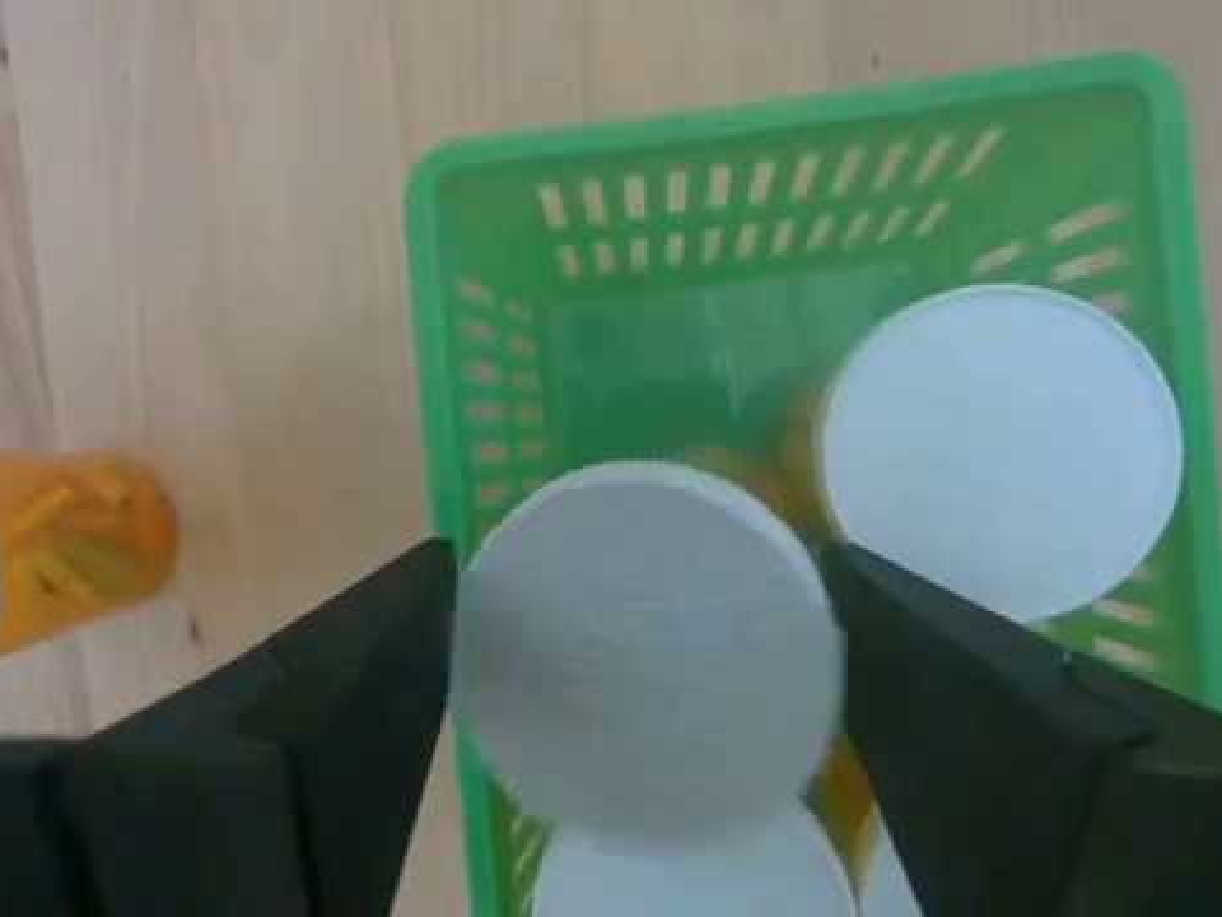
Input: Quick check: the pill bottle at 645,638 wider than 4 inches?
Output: No.
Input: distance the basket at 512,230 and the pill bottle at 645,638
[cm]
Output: 8 centimetres.
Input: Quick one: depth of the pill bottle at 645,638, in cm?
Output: 9 centimetres.
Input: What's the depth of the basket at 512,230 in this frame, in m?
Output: 0.14 metres.
